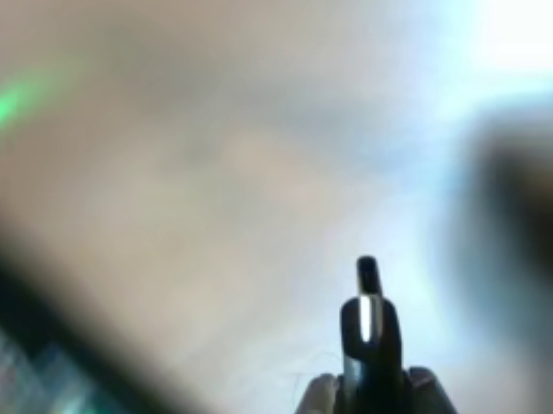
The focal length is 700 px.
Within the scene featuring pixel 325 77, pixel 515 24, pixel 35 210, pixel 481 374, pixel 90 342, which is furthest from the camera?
pixel 90 342

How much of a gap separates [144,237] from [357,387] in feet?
0.294

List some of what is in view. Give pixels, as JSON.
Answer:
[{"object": "charger", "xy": [364, 308]}]

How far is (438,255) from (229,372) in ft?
0.366

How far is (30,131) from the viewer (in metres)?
0.170

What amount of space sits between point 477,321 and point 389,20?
0.157 feet

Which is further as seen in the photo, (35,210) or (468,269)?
(35,210)

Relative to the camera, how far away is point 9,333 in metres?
0.286

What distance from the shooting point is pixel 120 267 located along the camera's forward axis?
194 millimetres

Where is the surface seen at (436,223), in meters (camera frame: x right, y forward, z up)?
(0.021, 0.089, -0.002)

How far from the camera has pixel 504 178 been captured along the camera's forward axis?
0.075 m

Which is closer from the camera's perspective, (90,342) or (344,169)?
(344,169)

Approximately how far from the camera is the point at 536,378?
0.097 metres

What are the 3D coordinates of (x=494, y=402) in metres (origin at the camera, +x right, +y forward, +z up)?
(0.035, 0.109, -0.031)

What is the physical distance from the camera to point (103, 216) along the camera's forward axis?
176 millimetres

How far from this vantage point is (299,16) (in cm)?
8.0

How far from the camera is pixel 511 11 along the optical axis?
0.060 meters

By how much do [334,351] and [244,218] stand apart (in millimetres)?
33
